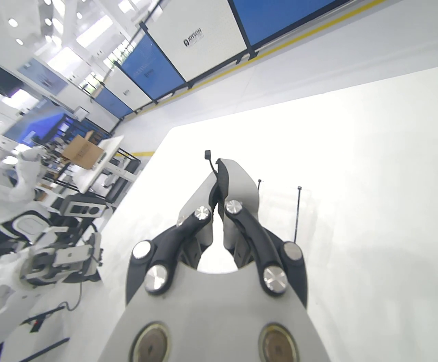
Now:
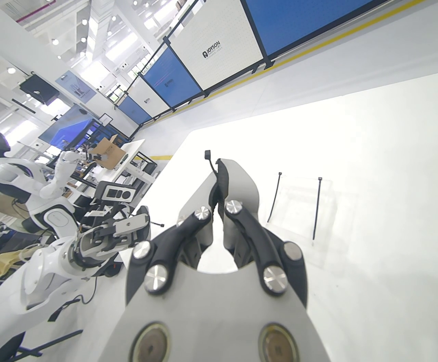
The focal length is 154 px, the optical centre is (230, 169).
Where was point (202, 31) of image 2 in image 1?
[182, 17]
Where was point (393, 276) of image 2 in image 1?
[370, 291]
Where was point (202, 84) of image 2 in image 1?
[185, 75]
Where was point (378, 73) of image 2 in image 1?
[359, 66]
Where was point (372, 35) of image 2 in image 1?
[354, 27]
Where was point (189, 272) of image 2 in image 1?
on the gripper
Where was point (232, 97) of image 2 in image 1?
[217, 89]
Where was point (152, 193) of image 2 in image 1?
[130, 197]
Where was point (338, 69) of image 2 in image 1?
[321, 62]
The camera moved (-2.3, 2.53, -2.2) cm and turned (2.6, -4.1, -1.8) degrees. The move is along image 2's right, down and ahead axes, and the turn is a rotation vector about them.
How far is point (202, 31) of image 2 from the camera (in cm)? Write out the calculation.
Match in image 1: (182, 17)
Lens distortion: small
Without the rotation = (182, 17) rotated by (-2.6, 4.1, 1.8) degrees = (200, 32)
Disparity in x = 200 - 202 = -2 px, too small to triangulate
Depth ≈ 205.5 cm
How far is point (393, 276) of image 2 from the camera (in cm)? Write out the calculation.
Match in image 1: (370, 291)
Lens distortion: small
Without the rotation = (370, 291) rotated by (-2.6, 4.1, 1.8) degrees = (393, 318)
Disparity in y = 318 - 276 = 42 px
Pixels from centre = 318 - 169 = 149 px
Depth = (focal length × move down - pixels from centre × move ahead) / disparity = (154 × 2.53 - 149 × (-2.2)) / 42 = (389.62 - (-327.8)) / 42 = 717.42 / 42 = 17.1 cm
